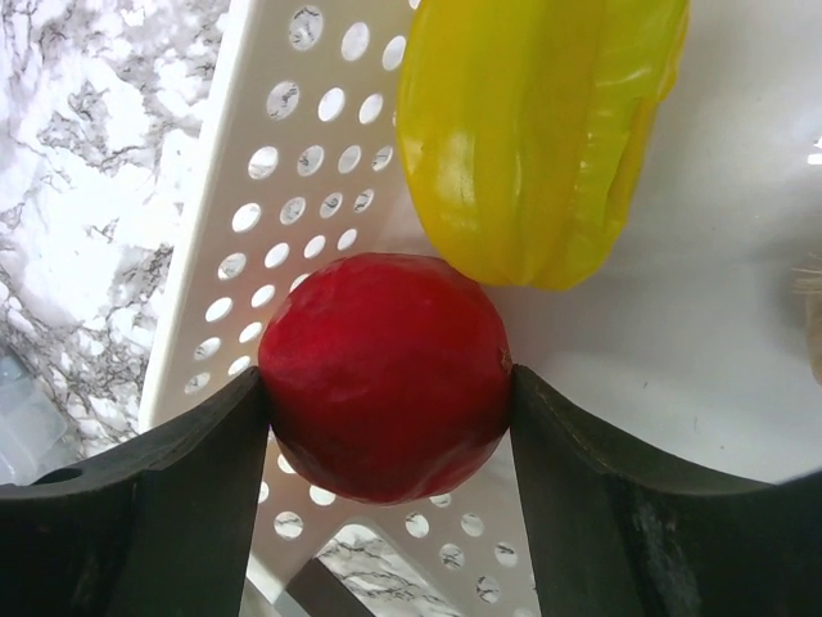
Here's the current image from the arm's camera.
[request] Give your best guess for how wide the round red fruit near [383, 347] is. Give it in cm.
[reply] 6.1 cm
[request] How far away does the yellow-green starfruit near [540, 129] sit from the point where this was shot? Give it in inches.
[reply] 4.0 in
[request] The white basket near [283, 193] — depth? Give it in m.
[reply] 0.126 m
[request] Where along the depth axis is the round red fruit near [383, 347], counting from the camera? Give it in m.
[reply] 0.115 m
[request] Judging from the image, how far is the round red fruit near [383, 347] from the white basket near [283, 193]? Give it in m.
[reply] 0.047 m
